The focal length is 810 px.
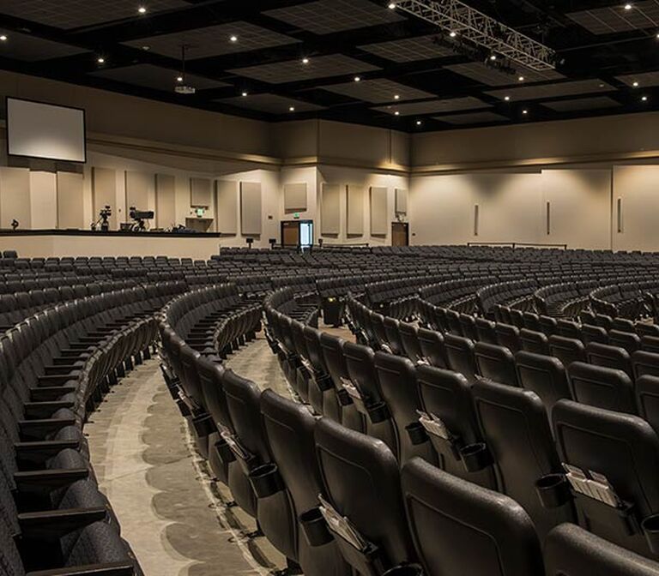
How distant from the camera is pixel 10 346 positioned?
3639mm

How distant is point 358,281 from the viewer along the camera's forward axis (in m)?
12.4

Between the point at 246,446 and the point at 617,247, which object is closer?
the point at 246,446

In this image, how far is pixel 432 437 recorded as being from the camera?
2.85 meters

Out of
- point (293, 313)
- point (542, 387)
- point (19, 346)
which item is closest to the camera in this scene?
point (542, 387)

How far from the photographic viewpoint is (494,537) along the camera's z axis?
4.30ft

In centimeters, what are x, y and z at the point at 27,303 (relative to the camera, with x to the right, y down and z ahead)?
(-260, 14, 697)

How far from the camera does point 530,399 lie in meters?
2.30

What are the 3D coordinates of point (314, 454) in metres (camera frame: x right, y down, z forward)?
(-0.04, 0.43, 2.08)

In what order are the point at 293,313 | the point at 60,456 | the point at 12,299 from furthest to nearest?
the point at 293,313, the point at 12,299, the point at 60,456

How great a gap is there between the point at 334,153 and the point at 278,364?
21.8m

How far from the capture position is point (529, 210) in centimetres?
2947

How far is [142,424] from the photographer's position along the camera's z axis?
5238 millimetres

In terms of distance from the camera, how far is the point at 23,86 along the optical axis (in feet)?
67.2

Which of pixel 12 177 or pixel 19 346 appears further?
pixel 12 177

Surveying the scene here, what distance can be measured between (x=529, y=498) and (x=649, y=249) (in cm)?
2653

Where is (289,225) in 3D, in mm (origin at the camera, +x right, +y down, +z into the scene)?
(-1420, -2245, 28781)

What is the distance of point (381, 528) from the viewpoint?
167 centimetres

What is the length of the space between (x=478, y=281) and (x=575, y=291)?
1.49 metres

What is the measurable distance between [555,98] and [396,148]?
7384 mm

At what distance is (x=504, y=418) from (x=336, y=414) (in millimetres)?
2047

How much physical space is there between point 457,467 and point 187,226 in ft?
78.5

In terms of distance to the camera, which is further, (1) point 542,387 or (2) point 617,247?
(2) point 617,247
